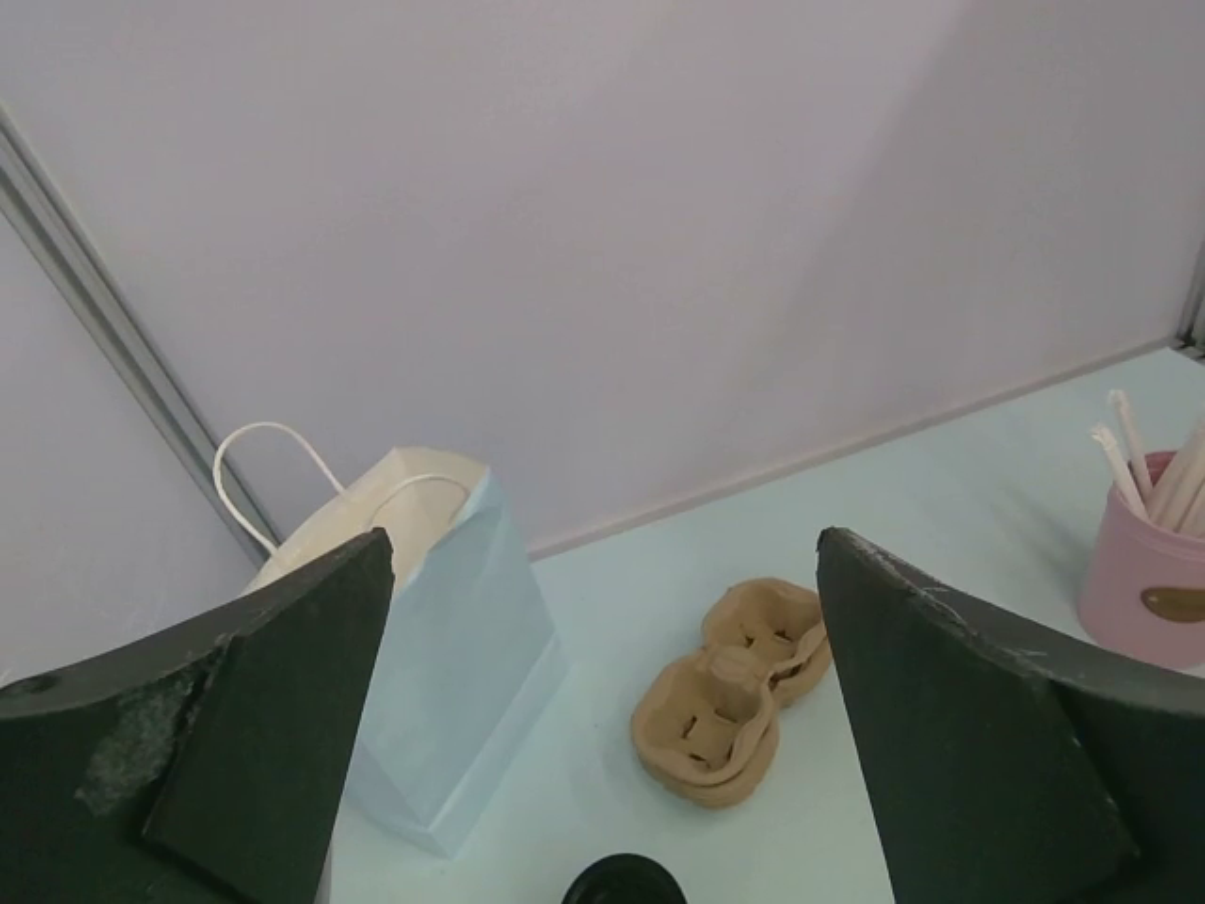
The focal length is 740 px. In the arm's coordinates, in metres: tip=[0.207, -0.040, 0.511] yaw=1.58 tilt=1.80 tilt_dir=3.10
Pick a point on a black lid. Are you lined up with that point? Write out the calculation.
Black lid: at (622, 876)
Going straight down, the gripper lands: below the picture
Offset right in the picture ≈ -0.082 m
Offset up in the picture ≈ 0.114 m
Picture right, in the arm's axes = (cos(yaw), sin(yaw)) = (cos(1.58), sin(1.58)) = (-0.009, 1.000)
Picture up, in the arm's axes = (-sin(yaw), cos(yaw)) = (-1.000, -0.009)
Move = offset right × picture right + offset up × picture up = -0.082 × (-0.009, 1.000) + 0.114 × (-1.000, -0.009) = (-0.113, -0.083) m
Target = tip + move = (0.207, -0.040) + (-0.113, -0.083) = (0.094, -0.123) m
Length of the move = √((-0.113)² + (-0.083)²) = 0.140 m
Lined up (within 0.02 m)? 0.140 ≥ 0.02, so no
